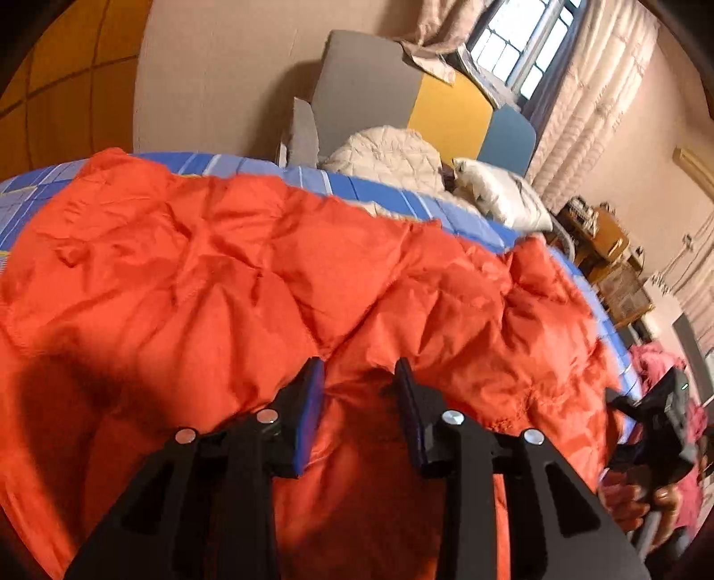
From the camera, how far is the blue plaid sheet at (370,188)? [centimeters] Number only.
41.1

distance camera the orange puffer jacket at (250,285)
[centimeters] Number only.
11.8

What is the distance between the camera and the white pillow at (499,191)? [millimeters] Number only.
797

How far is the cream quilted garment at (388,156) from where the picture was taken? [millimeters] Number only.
777

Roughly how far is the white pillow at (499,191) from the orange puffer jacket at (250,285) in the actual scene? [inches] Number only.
36.9

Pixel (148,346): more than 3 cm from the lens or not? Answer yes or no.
yes

